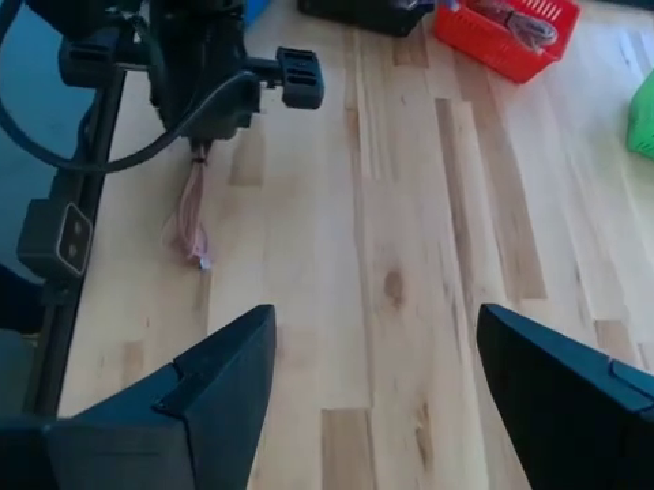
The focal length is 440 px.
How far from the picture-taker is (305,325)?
0.36 m

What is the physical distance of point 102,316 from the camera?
13.41 inches

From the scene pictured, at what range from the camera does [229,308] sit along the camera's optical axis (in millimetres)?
359

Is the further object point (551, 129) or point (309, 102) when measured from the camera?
point (551, 129)

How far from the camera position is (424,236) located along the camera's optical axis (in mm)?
418

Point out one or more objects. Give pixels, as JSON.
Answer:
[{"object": "cable", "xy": [194, 223]}]

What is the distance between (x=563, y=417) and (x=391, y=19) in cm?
49.8

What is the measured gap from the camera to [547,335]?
0.08 meters

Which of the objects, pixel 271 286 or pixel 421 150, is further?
pixel 421 150

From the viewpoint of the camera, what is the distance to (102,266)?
35.5 centimetres

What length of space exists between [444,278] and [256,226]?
0.18 meters

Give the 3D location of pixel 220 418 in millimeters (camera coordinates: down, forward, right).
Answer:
(27, 70, -17)

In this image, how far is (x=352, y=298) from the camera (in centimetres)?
38.1

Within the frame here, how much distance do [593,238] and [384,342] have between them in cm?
26.2

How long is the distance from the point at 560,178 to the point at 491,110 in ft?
0.36

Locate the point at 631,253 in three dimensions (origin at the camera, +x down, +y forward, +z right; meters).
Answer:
(0.010, 0.455, 0.324)

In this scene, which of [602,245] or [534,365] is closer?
[534,365]

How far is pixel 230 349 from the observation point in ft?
0.26
